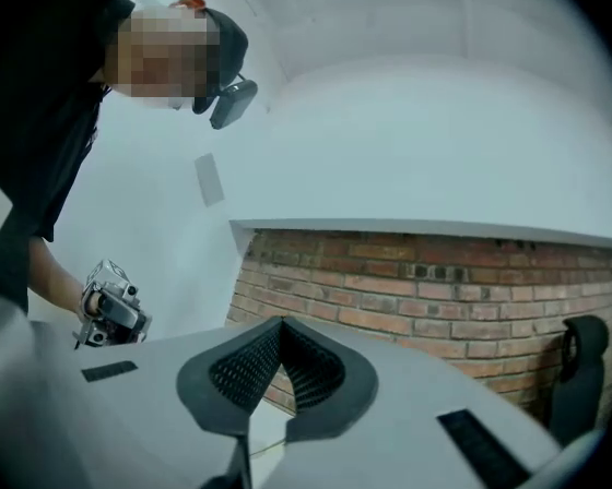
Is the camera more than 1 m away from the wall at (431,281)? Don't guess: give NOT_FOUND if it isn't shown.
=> No.
